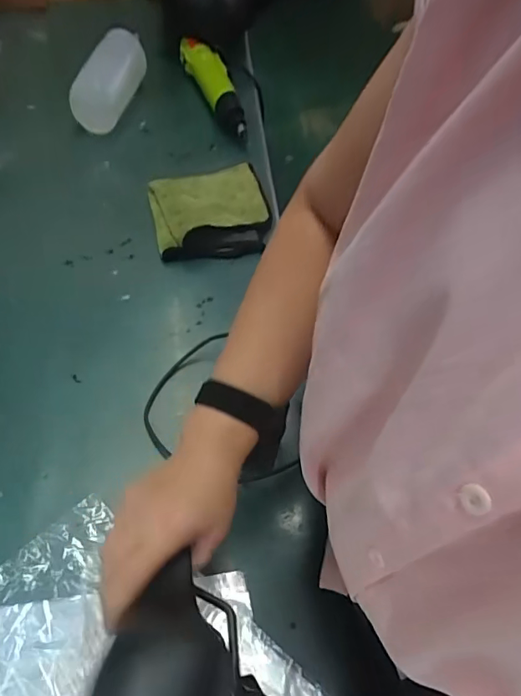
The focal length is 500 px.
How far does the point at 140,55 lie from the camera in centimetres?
90.1

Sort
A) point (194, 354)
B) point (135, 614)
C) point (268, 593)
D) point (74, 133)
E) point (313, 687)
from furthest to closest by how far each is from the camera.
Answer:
point (74, 133) > point (194, 354) > point (268, 593) > point (313, 687) > point (135, 614)

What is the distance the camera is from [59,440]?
20.92 inches

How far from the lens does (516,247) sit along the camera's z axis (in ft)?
0.667

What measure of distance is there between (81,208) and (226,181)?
21.0cm

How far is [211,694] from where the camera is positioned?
8.69 inches

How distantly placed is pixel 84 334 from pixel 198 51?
537mm

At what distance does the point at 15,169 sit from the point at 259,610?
738 mm

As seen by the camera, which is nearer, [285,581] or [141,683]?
[141,683]

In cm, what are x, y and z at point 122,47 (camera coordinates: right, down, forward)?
(-22.2, -43.7, 86.9)

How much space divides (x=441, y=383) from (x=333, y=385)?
7.4 cm

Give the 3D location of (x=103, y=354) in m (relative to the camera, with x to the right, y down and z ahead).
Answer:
(-0.194, 0.011, 0.606)

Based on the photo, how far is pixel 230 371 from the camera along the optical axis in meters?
0.384

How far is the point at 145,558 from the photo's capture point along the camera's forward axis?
1.004 feet

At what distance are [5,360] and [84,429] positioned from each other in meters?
0.137

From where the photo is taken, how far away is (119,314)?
25.46 inches

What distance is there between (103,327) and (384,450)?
0.467 meters

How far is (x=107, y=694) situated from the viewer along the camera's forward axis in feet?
0.677

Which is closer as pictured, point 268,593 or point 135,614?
point 135,614

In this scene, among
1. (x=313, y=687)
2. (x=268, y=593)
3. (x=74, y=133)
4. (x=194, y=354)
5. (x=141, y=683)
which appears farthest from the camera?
(x=74, y=133)

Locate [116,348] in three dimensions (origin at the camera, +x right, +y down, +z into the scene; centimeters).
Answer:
(-17.9, 0.4, 61.2)

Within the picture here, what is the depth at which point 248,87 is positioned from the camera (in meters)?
0.960
